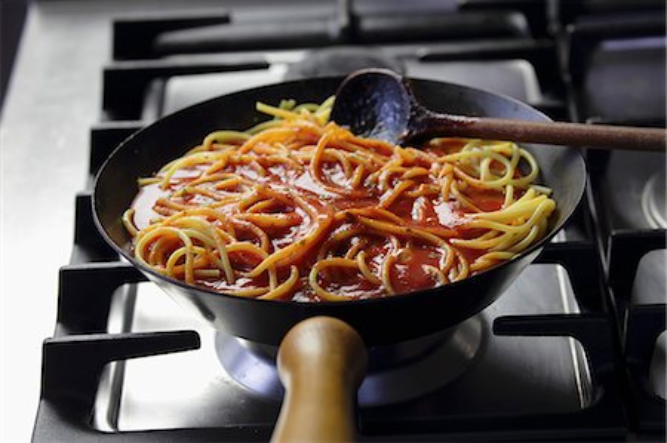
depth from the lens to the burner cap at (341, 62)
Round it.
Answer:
About 103 cm.
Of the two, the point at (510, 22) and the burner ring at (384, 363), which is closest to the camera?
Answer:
The burner ring at (384, 363).
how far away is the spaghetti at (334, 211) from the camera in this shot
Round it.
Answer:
About 82 cm.
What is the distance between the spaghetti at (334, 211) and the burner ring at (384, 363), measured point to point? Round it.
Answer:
About 8 cm.
